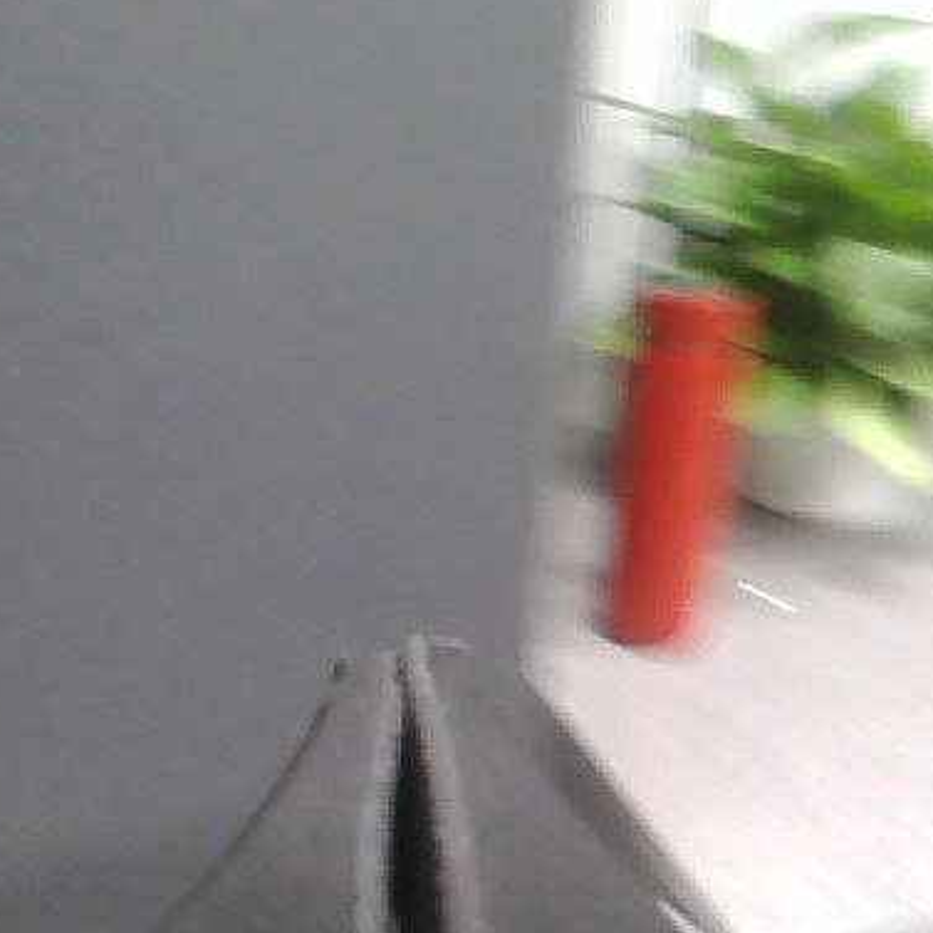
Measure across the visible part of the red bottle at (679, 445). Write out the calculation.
Actual size ≈ 21.2 cm
Endpoints: (653, 641), (701, 290)
Size in pixels = √((701 - 653)² + (641 - 290)²) = 354 px
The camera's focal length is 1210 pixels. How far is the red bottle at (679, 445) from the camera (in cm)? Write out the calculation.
Depth = focal length · actual size / size in pixels = 1210 · 21.2 / 354 = 72.5 cm
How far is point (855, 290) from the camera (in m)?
0.78
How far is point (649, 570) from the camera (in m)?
0.71
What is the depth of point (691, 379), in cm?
66.9
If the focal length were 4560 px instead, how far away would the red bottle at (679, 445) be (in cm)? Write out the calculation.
Depth = focal length · actual size / size in pixels = 4560 · 21.2 / 354 = 273.1 cm
